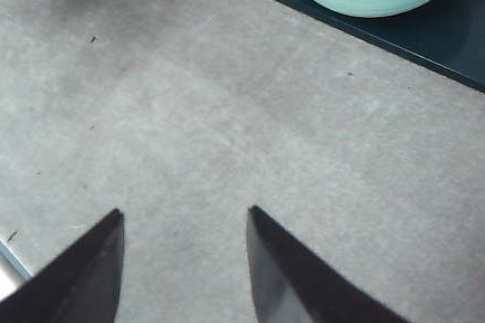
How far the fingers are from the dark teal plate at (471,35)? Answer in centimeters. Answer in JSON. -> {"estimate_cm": 25.2}
